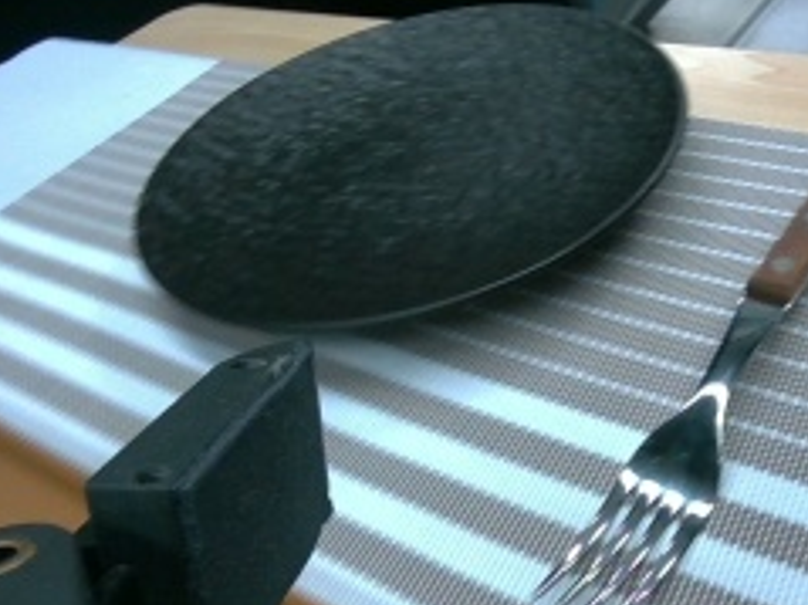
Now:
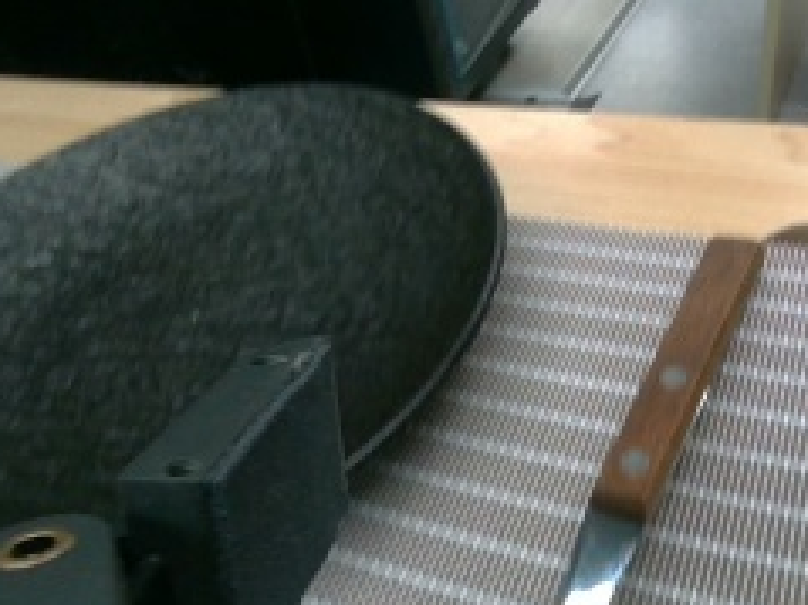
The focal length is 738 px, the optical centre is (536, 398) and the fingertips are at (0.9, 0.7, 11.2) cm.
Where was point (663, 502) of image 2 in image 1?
[796, 307]
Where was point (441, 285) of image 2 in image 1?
[632, 149]
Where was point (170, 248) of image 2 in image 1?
[408, 122]
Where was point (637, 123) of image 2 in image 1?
[791, 59]
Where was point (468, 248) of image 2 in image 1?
[655, 123]
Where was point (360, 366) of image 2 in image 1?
[565, 202]
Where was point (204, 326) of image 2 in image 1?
[438, 175]
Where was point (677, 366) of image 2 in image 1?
out of view
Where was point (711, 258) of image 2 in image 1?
out of view
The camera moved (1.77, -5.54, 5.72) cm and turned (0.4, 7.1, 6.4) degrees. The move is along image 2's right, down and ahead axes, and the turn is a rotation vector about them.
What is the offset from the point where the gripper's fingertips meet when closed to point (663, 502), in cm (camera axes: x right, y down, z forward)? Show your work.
In image 1: (796, 307)
Lens distortion: small
Without the rotation = (796, 307) rotated by (-0.4, -7.1, -6.4) degrees = (686, 293)
Shift in y = 293 - 502 = -209 px
Pixels from centre = 293 - 398 = -105 px
Depth = (focal length · move down - pixels from centre · move ahead) / shift = (738 · (-5.54) - (-105) · 5.72) / (-209) = (-4088.52 - (-600.6)) / (-209) = -3487.92 / (-209) = 16.7 cm
Right of the camera = (x - centre x) · depth / focal length = (663 - 536) · 16.7 / 738 = 2.9 cm
Down from the camera = (y - centre y) · depth / focal length = (502 - 398) · 16.7 / 738 = 2.4 cm
From the fingertips = (right, down, depth) - fingertips = (2.9, 2.4, 16.7) - (0.9, 0.7, 11.2) = (2.0, 1.7, 5.5) cm
If I closed now, would that point be between the fingertips? no
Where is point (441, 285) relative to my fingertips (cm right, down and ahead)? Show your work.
In image 1: (632, 149)
Lens distortion: small
Without the rotation = (632, 149) rotated by (-0.4, -7.1, -6.4) degrees = (512, 152)
Shift in y = 152 - 285 = -133 px
Pixels from centre = 152 - 398 = -246 px
Depth = (focal length · move down - pixels from centre · move ahead) / shift = (738 · (-5.54) - (-246) · 5.72) / (-133) = (-4088.52 - (-1407.12)) / (-133) = -2681.4 / (-133) = 20.2 cm
Right of the camera = (x - centre x) · depth / focal length = (441 - 536) · 20.2 / 738 = -2.6 cm
Down from the camera = (y - centre y) · depth / focal length = (285 - 398) · 20.2 / 738 = -3.1 cm
From the fingertips = (right, down, depth) - fingertips = (-2.6, -3.1, 20.2) - (0.9, 0.7, 11.2) = (-3.5, -3.8, 9.0) cm
If I closed now, would that point be between the fingertips? no
